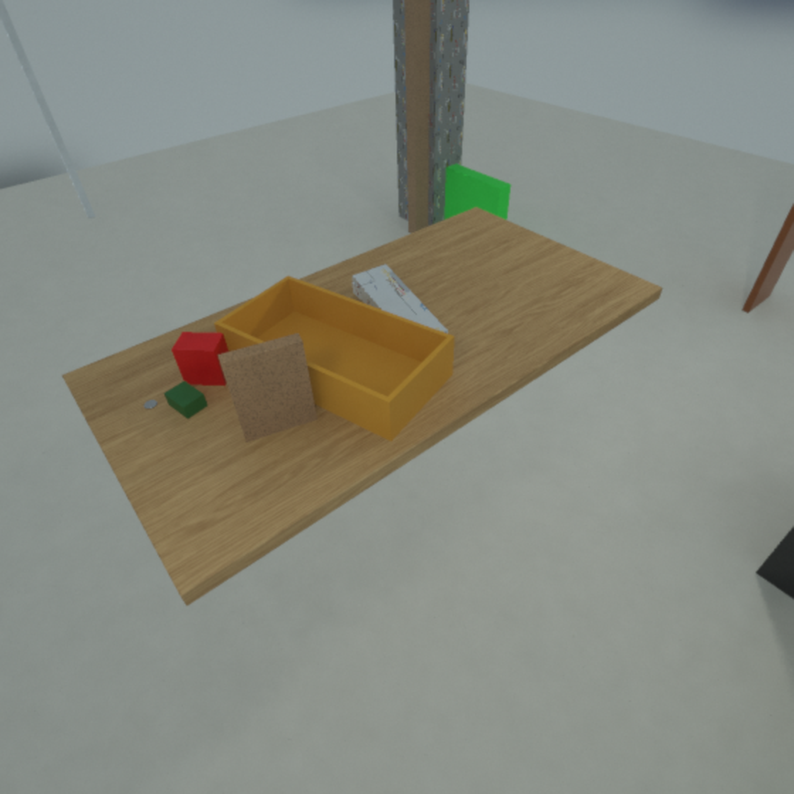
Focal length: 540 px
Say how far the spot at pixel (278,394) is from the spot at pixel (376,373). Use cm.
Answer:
19.2 centimetres
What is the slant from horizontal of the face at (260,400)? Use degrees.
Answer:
90 degrees
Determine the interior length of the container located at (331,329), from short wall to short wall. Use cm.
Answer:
34.5 centimetres
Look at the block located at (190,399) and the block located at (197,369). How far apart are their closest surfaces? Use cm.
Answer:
1.8 centimetres
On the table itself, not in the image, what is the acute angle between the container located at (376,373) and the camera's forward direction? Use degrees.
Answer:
54 degrees
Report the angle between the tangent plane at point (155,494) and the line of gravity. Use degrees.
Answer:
90 degrees
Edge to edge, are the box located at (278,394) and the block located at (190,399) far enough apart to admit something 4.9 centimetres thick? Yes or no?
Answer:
Yes
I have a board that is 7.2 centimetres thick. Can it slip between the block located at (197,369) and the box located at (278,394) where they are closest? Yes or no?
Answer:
Yes
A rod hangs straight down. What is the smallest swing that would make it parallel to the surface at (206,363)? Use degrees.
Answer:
0 degrees
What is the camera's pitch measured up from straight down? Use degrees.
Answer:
47 degrees
